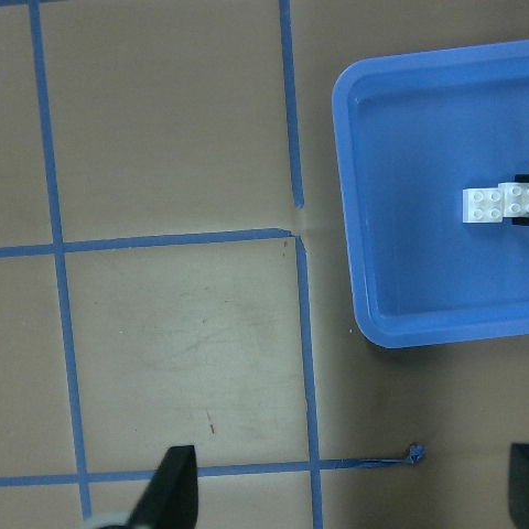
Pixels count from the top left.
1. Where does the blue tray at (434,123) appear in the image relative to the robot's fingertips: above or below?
above
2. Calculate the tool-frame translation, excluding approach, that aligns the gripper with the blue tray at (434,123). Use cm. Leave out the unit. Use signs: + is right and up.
9.9, 15.6
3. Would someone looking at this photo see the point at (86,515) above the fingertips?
no
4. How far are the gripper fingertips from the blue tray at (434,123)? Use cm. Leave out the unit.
39.6
